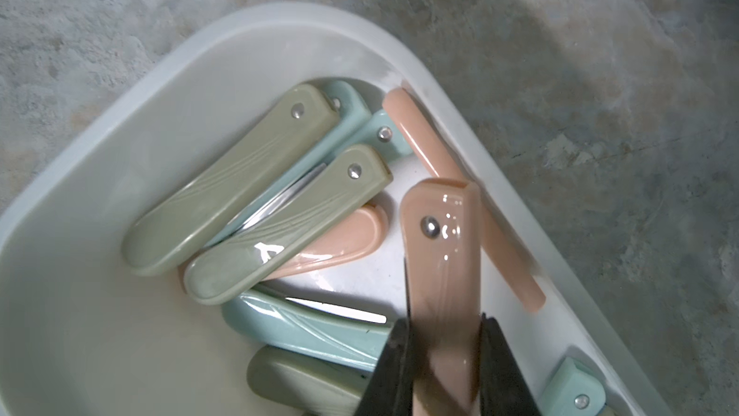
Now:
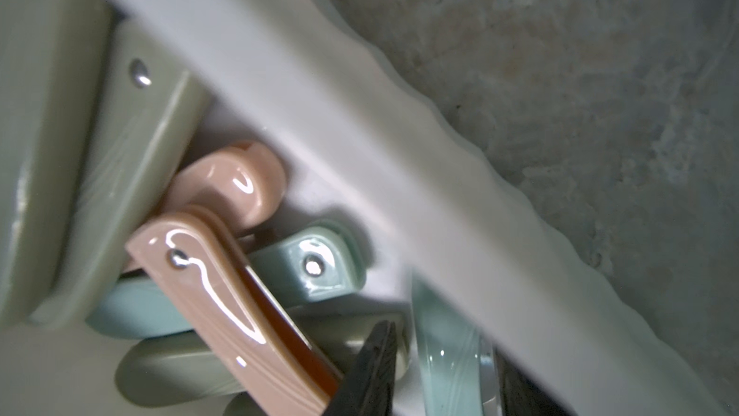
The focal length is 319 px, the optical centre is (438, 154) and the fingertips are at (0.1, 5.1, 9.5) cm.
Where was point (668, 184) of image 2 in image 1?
[628, 282]
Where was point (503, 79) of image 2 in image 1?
[542, 204]
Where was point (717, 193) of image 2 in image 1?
[656, 292]
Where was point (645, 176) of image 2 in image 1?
[616, 274]
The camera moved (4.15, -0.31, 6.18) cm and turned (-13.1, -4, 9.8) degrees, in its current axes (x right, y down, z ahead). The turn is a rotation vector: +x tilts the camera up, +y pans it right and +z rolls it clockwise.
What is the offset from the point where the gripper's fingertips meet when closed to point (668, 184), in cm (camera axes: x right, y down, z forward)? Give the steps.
Match in image 1: (628, 282)
Lens distortion: small, but non-square pixels can throw off triangulation
Estimated depth ≈ 8.9 cm
Right of the camera = (x - centre x) × depth / focal length = (668 - 438) × 8.9 / 319 = 6.4 cm
Down from the camera = (y - centre y) × depth / focal length = (184 - 154) × 8.9 / 319 = 0.8 cm
From the fingertips = (right, down, depth) - fingertips = (6.4, 0.8, 8.9) - (0.1, 5.1, 9.5) = (6.3, -4.3, -0.6) cm
Between the fingers? no
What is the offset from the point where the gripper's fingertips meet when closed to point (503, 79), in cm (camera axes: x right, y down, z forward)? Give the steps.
Match in image 1: (542, 204)
Lens distortion: small
Corrected for the turn = (542, 204) rotated by (13.1, 4, -9.8) degrees = (568, 110)
Shift in x = 568 - 503 = 65 px
Pixels from centre = 568 - 438 = 130 px
Depth = (focal length × move right - pixels from centre × move ahead) / shift = (319 × 4.15 - 130 × 6.18) / 65 = (1323.85 - 803.4) / 65 = 520.45 / 65 = 8.0 cm
Right of the camera ≈ 1.6 cm
Down from the camera ≈ -1.7 cm
From the fingertips = (right, down, depth) - fingertips = (1.6, -1.7, 8.0) - (0.1, 5.1, 9.5) = (1.5, -6.8, -1.5) cm
Between the fingers? no
